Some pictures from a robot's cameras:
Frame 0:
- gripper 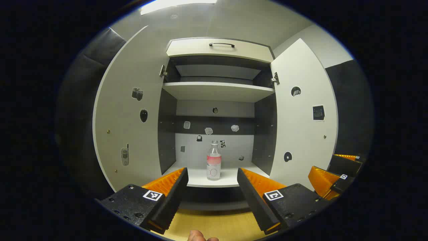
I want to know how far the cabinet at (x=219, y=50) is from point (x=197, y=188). 0.830 meters
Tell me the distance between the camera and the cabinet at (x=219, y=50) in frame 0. 0.363 meters
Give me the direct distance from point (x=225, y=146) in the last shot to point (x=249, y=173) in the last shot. 0.520 meters
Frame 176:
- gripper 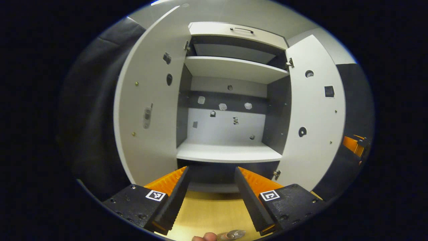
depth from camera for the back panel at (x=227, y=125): 0.655 meters
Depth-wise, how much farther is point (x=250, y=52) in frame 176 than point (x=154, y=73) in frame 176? 0.288 meters
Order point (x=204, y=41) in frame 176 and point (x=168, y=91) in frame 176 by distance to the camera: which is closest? Point (x=168, y=91) in frame 176
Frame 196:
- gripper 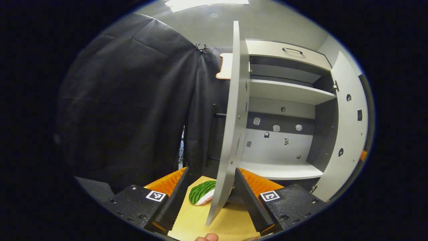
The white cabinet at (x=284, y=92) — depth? 0.445 meters
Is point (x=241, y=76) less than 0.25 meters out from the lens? Yes
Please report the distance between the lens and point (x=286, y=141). 0.563 meters
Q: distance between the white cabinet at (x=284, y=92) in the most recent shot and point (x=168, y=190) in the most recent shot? 0.603 meters
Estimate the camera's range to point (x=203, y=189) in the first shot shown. 0.518 meters
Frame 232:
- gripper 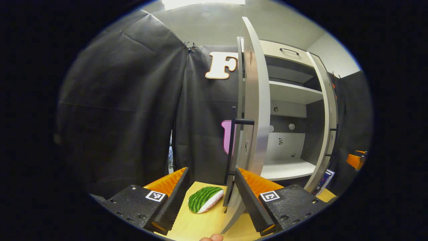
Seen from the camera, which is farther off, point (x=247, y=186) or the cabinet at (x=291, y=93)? The cabinet at (x=291, y=93)
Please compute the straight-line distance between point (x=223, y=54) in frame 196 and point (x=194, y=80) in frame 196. 0.384 meters
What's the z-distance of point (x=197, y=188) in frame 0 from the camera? 0.525 meters
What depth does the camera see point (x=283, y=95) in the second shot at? 0.434 meters
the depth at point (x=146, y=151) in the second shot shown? 0.184 meters
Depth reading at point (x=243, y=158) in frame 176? 0.389 meters
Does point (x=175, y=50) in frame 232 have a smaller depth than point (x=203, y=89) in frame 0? No
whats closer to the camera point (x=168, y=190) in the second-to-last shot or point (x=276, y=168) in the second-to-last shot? Point (x=168, y=190) in the second-to-last shot
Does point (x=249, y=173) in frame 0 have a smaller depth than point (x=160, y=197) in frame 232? No
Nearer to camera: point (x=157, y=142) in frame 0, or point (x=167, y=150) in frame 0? Point (x=157, y=142) in frame 0
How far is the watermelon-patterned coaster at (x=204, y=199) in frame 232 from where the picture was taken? 0.399 meters
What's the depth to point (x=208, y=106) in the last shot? 0.731 meters
